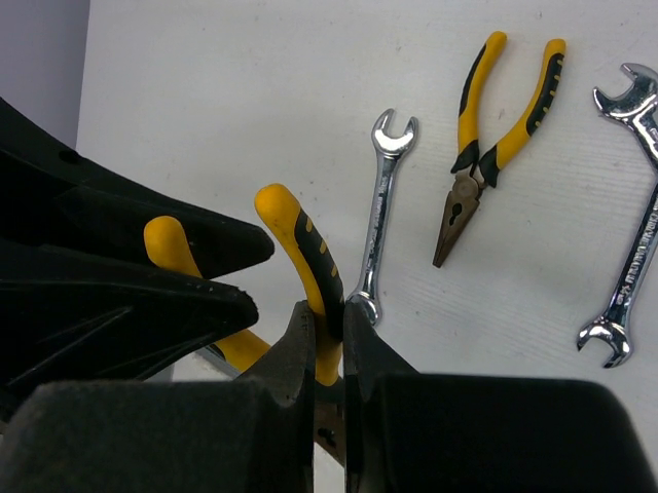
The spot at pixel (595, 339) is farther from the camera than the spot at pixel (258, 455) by 21 centimeters.
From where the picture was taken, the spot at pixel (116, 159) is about 57 centimeters away.
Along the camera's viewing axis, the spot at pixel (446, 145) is 30 centimeters out.
